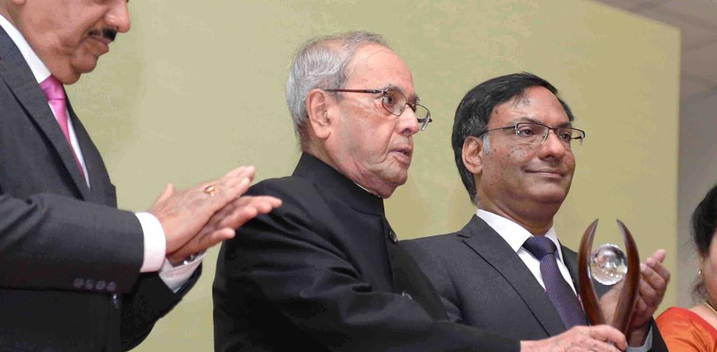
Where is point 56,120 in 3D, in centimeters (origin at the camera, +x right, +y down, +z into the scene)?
(-53, -10, 234)

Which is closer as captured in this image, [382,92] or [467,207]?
[382,92]

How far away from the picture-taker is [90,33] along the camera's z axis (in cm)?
251

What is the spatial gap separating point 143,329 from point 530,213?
1.30m

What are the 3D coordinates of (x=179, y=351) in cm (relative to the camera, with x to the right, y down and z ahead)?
(-57, 56, 420)

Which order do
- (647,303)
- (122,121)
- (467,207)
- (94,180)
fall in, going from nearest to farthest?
(94,180) → (647,303) → (122,121) → (467,207)

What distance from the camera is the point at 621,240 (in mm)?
5275

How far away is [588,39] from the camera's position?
219 inches

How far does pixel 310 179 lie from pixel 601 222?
262 centimetres

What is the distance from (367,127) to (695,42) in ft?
23.2

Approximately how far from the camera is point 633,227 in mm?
5464

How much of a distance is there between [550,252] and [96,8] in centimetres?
148

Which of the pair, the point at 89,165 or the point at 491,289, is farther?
the point at 491,289

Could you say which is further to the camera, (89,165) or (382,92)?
(382,92)

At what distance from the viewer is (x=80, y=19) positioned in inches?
97.6

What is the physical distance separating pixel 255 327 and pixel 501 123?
1257 millimetres

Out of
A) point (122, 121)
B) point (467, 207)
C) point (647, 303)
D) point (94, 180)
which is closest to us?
point (94, 180)

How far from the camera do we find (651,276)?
2.98 m

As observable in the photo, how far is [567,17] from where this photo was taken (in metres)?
5.51

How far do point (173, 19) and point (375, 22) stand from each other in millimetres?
851

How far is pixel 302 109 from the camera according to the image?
309 cm

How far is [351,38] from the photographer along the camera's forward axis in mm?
3169

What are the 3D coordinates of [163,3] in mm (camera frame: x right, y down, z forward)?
(-630, -557, 4286)
